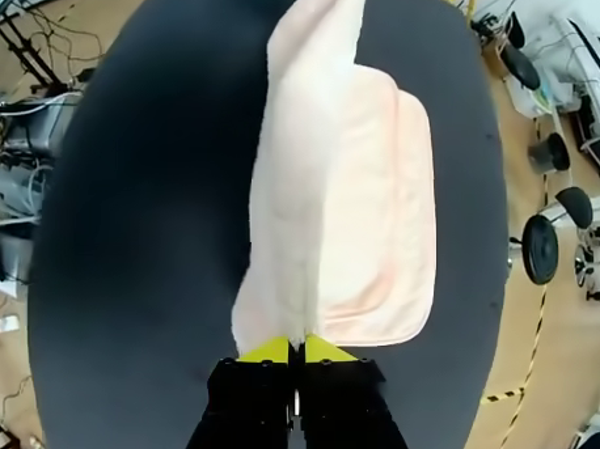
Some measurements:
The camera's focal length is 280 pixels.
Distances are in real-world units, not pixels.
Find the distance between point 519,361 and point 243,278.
178.5 cm
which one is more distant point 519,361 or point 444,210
point 519,361
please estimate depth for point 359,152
32.5 cm
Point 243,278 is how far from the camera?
28.4 cm
